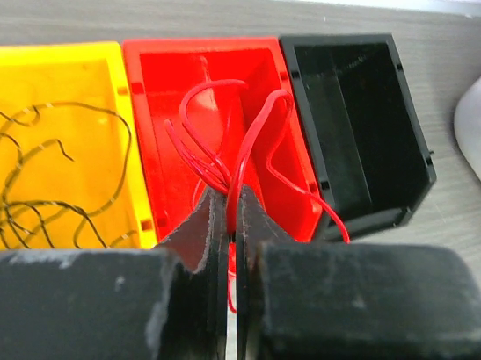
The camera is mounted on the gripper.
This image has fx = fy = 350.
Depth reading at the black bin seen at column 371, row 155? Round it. 14 inches.
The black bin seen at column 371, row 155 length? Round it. 7 inches.
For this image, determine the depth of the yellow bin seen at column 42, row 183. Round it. 10 inches.
